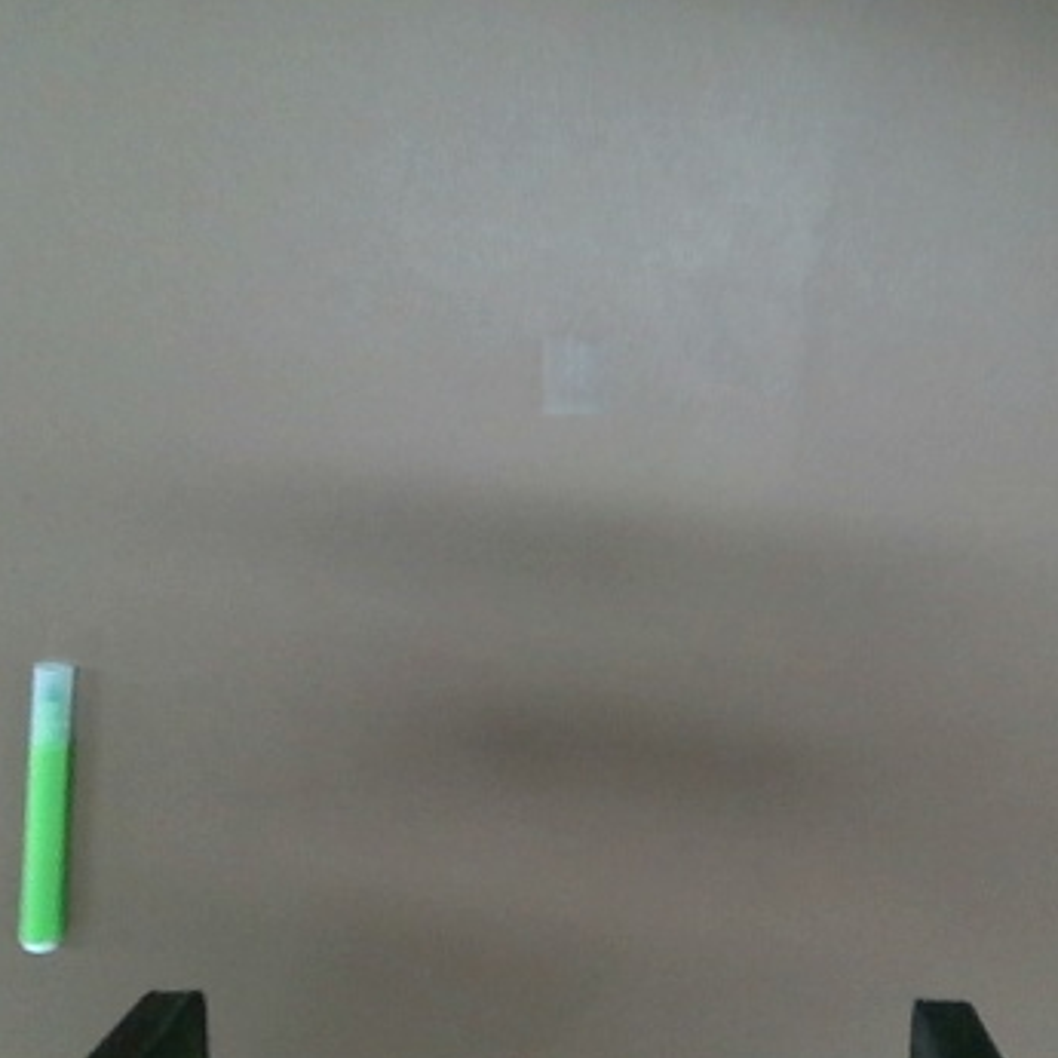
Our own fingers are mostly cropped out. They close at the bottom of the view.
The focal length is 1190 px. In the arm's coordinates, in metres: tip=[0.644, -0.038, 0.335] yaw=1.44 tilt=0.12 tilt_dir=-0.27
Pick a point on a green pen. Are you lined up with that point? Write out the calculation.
Green pen: at (41, 808)
Spot straight below the gripper: (627, 552)
Offset right in the image ≈ -0.259 m
Offset up in the image ≈ -0.109 m
Image right, in the arm's axes = (cos(yaw), sin(yaw)) = (cos(1.44), sin(1.44)) = (0.130, 0.991)
Image up, in the arm's axes = (-sin(yaw), cos(yaw)) = (-0.991, 0.130)
Move = offset right × image right + offset up × image up = -0.259 × (0.130, 0.991) + (-0.109) × (-0.991, 0.130) = (0.074, -0.271) m
New position = tip + move = (0.644, -0.038) + (0.074, -0.271) = (0.718, -0.309) m
Length of the move = √(0.074² + (-0.271)²) = 0.281 m
Lined up (within 0.02 m)? 0.281 ≥ 0.02, so no
